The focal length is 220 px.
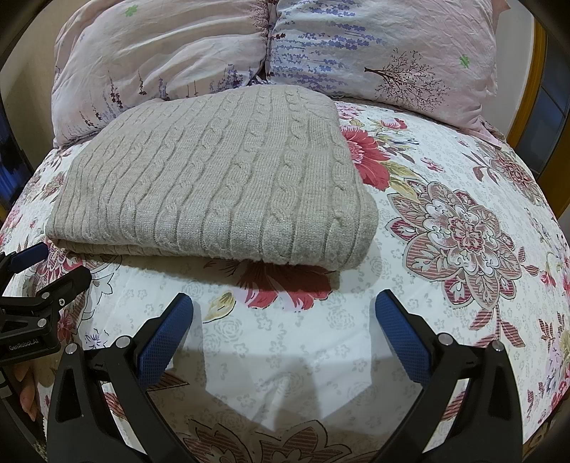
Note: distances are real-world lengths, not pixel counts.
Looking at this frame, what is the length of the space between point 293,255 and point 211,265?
0.057 m

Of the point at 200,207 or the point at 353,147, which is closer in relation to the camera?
the point at 200,207

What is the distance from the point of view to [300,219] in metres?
0.093

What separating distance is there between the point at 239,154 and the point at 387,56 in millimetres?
280

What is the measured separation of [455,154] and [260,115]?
0.848 feet

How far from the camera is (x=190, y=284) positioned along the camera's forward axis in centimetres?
11.9

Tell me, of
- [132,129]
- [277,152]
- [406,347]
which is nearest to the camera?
[406,347]

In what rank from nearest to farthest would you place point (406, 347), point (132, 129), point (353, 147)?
point (406, 347) → point (132, 129) → point (353, 147)

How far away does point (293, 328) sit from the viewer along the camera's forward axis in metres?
0.105

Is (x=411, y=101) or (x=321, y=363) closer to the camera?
(x=321, y=363)

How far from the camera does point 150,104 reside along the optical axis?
0.196 metres

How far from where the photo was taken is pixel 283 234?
0.092 metres

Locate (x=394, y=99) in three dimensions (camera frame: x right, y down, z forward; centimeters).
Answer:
(17.4, -20.7, 27.0)

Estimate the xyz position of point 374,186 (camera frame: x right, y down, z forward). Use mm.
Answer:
(74, -37, 168)

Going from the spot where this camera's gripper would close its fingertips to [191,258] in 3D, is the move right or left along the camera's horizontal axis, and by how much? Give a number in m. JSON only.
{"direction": "left", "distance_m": 0.059}

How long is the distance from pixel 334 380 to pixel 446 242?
12.8cm

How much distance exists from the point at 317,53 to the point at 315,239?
29.2 centimetres

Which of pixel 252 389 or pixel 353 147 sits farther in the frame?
pixel 353 147

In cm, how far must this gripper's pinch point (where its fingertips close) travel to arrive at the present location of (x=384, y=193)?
11.0

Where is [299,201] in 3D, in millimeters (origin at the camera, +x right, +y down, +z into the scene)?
(7, -14, 99)

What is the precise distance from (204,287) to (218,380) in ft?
0.174

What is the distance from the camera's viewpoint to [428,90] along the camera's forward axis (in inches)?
9.02

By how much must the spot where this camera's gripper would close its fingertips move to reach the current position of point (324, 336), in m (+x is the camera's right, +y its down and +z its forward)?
(0.019, 0.017, -0.027)

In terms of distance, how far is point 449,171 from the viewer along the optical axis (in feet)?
0.625

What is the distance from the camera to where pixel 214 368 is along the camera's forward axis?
0.091m

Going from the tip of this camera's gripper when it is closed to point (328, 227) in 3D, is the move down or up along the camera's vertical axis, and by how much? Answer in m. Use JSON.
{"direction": "up", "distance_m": 0.038}

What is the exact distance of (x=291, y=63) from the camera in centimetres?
25.0
